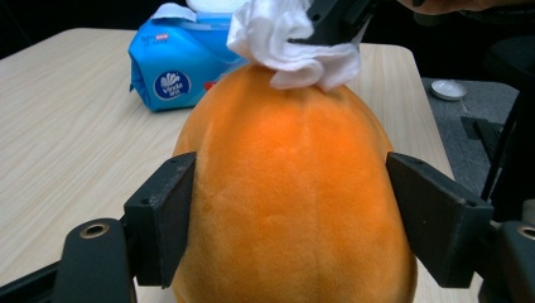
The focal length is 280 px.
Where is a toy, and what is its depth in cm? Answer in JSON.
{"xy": [290, 190], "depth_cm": 6.8}
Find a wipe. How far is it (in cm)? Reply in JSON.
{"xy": [292, 44], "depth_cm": 8.6}
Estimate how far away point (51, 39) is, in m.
0.470
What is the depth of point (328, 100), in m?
0.083
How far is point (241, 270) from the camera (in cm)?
6.7
